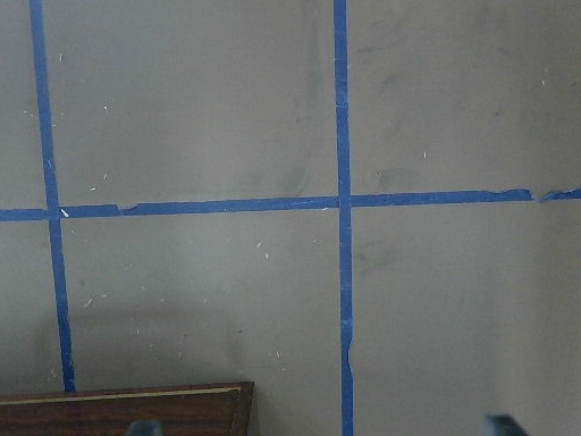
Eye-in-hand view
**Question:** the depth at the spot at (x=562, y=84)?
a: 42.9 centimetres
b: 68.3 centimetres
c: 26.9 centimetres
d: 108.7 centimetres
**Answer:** a

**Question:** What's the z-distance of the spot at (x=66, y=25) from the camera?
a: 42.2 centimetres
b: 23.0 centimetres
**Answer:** a

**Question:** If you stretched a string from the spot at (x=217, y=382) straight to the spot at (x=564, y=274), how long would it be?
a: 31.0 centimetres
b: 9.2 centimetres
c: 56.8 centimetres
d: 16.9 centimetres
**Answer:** a

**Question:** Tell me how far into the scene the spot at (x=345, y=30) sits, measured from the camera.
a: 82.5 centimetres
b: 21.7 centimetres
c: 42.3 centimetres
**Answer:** c

